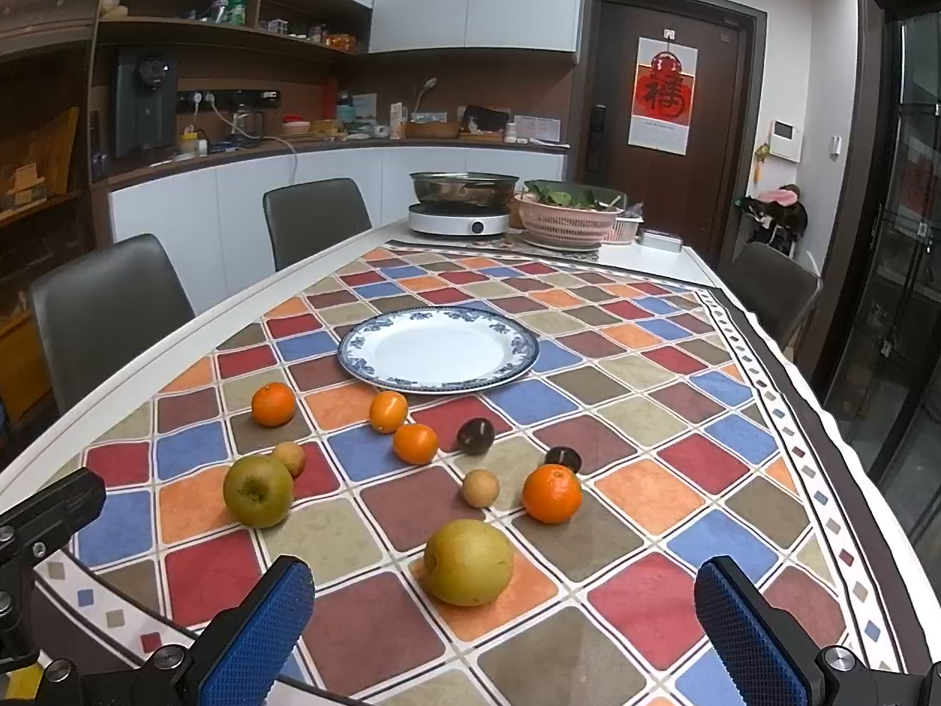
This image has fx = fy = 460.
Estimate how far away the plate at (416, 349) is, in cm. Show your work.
Real span ≈ 21.7 cm
Edge pixels: (339, 349), (537, 349)
Span in the image = 537 - 339 = 198 px
Depth = focal length × real span / span in the image = 460 × 21.7 / 198 = 50.4 cm
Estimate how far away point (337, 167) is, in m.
1.600
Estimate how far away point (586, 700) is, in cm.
20.3
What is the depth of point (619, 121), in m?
2.095
